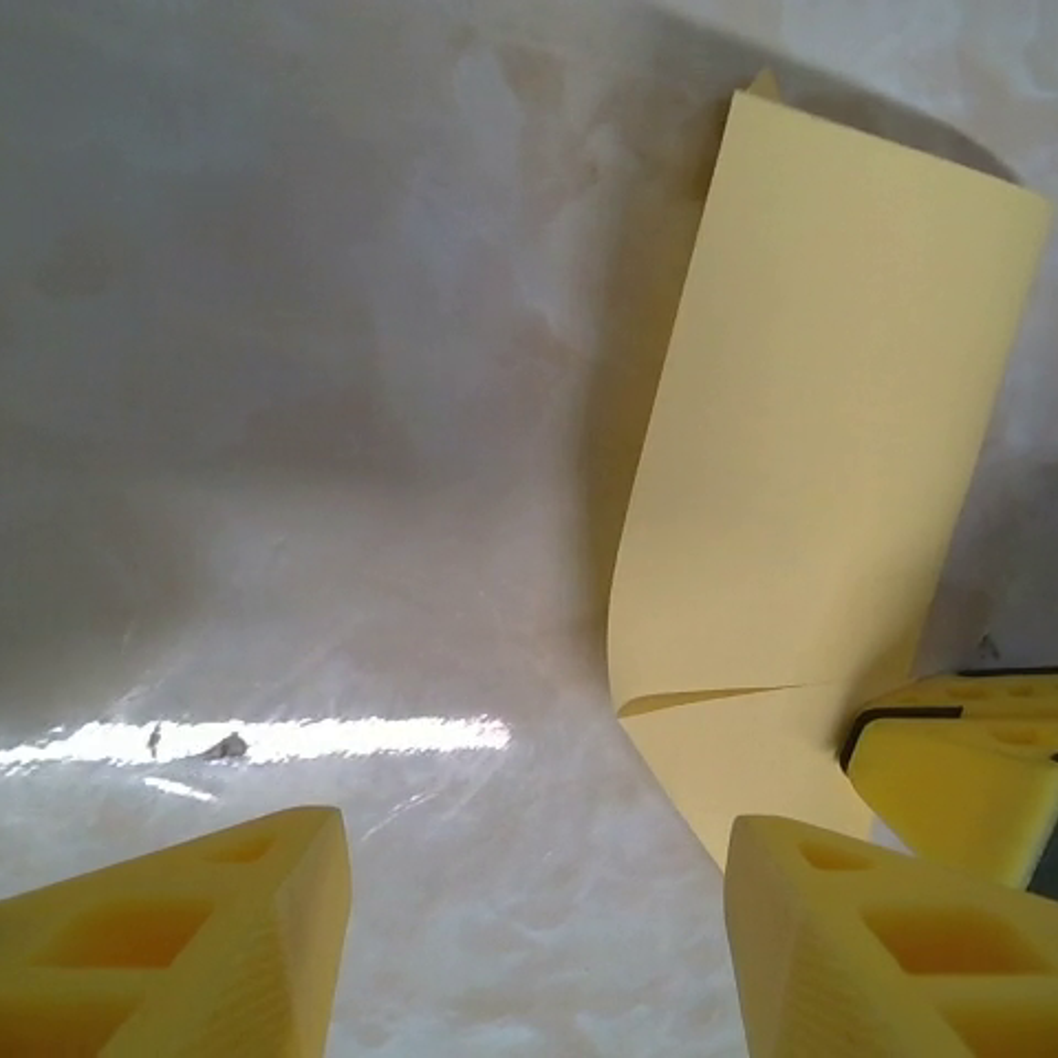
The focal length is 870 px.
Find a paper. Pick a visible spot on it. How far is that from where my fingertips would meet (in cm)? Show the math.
Where the fingertips would meet: pixel (539, 852), depth ≈ 9.4 cm
Paper: pixel (862, 270), depth ≈ 15.4 cm
Forward = object depth − fingertip depth = 15.4 − 9.4 = 6.0 cm
Right of the fingertips ≈ 5.8 cm
Down from the fingertips ≈ -8.2 cm
Distance = √(forward² + right² + down²) = √(6.0² + 5.8² + (-8.2)²) = 11.7 cm
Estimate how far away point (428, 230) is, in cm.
11.6
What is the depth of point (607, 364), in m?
0.135
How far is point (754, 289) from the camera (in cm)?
14.5
